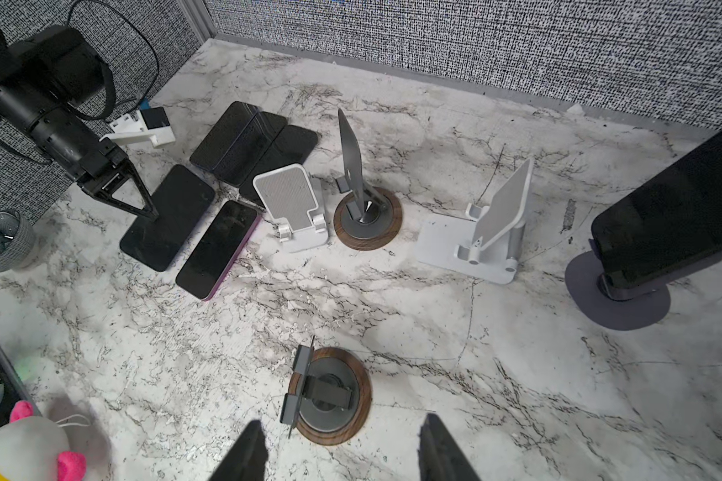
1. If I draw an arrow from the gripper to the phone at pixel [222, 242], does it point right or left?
left
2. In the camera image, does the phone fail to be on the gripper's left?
no
